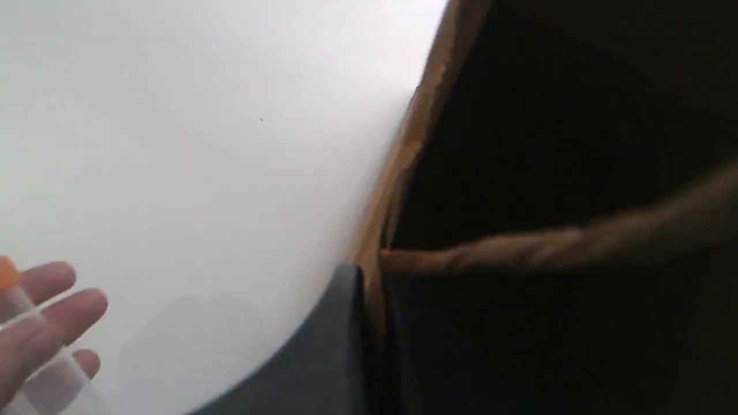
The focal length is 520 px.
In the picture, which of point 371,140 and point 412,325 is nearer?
point 412,325

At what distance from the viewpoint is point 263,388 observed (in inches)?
2.62

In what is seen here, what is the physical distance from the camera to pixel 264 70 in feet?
1.173

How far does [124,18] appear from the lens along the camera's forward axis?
0.347 m

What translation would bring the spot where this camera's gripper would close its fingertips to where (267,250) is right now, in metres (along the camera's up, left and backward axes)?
(-0.018, 0.064, -0.216)

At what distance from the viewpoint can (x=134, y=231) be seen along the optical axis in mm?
326

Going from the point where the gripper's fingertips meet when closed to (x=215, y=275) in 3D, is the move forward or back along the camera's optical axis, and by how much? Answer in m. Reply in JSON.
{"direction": "forward", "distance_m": 0.208}

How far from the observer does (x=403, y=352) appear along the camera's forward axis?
0.257 feet

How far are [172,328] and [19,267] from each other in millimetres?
96

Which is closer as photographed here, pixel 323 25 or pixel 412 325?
pixel 412 325

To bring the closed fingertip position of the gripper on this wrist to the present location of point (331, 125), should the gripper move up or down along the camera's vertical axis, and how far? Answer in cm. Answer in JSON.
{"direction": "up", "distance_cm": 6.5}

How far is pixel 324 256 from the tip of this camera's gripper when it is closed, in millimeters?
225

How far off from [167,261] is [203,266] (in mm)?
22

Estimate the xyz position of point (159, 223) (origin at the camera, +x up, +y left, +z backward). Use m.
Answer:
(-0.029, 0.128, -0.329)

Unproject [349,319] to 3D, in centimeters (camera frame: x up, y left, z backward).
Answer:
(-2.5, 0.2, -9.0)

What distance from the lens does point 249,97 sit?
1.157 ft

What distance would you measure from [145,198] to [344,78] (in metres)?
0.154

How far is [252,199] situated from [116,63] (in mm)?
125

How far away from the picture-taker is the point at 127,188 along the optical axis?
32.9 centimetres

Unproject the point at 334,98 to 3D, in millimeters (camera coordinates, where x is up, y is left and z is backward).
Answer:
(55, 20, -363)

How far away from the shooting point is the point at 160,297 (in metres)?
0.322

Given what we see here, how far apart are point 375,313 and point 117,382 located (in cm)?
27.6

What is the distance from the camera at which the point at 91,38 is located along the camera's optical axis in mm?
341

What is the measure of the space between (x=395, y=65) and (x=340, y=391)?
328 mm
